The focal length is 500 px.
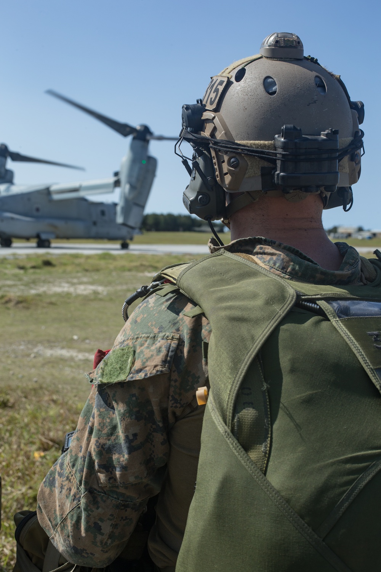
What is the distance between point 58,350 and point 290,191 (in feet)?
19.9

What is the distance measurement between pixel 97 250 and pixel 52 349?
2238 cm

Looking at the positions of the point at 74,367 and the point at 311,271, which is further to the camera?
the point at 74,367

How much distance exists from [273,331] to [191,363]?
0.31 metres

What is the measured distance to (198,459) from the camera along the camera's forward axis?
4.92ft

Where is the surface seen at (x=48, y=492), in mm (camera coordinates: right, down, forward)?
(-499, 725, 1739)

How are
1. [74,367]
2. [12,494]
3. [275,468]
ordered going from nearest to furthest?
[275,468], [12,494], [74,367]

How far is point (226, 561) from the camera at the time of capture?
1.18 m

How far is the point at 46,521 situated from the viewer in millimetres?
1715

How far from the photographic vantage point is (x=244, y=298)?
52.6 inches

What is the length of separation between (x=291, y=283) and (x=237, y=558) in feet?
2.36

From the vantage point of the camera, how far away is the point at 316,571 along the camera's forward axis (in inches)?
43.6

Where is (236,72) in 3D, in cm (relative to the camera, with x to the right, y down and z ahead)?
(16, -76, 178)

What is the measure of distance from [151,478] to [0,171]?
3345 cm

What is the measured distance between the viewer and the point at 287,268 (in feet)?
4.88

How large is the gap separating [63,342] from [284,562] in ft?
22.3

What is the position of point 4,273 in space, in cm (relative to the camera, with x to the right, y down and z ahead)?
(-561, -36, 1492)

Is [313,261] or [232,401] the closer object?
[232,401]

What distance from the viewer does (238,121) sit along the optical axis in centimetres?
169

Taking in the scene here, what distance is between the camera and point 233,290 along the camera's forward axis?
1.37 m

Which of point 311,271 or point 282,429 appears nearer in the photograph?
point 282,429

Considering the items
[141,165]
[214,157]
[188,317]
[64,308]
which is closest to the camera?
[188,317]

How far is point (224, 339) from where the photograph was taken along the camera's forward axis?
1.27m
